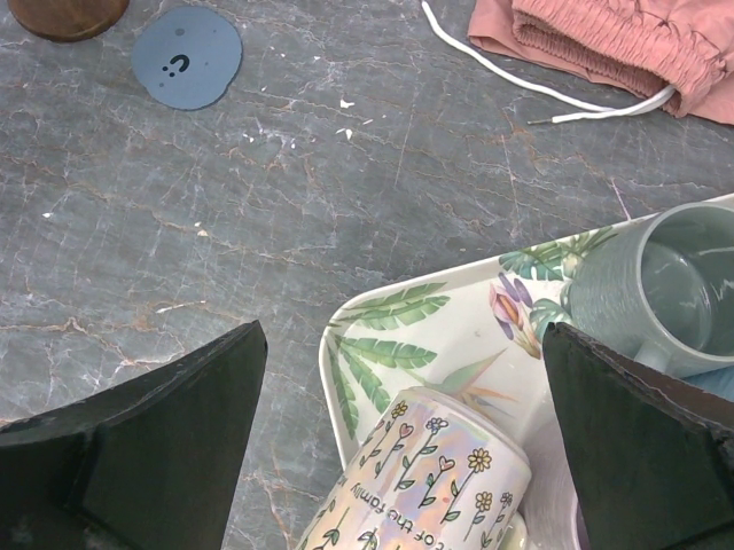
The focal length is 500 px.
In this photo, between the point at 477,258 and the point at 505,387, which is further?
the point at 477,258

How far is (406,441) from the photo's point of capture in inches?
9.51

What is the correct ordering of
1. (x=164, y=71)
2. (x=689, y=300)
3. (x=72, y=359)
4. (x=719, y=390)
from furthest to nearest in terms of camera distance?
1. (x=164, y=71)
2. (x=72, y=359)
3. (x=689, y=300)
4. (x=719, y=390)

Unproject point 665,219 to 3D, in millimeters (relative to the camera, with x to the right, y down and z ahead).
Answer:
(170, -32, 268)

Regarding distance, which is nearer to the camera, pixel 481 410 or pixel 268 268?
pixel 481 410

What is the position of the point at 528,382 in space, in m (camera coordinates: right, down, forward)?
(0.108, 0.072, 0.323)

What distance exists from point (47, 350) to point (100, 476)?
1.065 feet

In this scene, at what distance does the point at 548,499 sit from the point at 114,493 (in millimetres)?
235

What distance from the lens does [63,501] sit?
66 mm

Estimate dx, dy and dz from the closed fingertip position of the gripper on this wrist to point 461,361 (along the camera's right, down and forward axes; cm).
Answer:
(5.3, 4.1, 18.0)

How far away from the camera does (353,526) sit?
0.227m

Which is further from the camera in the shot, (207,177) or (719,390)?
(207,177)

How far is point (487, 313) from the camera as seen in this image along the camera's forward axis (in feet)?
1.101

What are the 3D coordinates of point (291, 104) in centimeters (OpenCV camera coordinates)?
(-5.6, -12.9, 38.2)

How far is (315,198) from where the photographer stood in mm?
364

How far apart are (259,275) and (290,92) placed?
144mm

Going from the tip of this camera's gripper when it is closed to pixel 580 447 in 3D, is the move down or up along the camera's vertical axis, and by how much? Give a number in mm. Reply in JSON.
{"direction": "down", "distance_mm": 24}

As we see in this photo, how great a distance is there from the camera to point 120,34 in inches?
15.74

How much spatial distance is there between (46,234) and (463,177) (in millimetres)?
299

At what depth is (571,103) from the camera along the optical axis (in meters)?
0.373

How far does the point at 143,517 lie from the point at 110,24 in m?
0.424

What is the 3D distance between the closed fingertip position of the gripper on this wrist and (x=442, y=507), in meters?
0.118

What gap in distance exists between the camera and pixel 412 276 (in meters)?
0.349

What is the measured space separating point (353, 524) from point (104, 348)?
0.216 meters

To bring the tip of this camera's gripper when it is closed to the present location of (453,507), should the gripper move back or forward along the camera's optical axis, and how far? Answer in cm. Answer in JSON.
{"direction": "forward", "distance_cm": 7.4}

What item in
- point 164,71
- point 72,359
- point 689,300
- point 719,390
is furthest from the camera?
point 164,71

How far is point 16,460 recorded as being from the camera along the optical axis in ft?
0.193
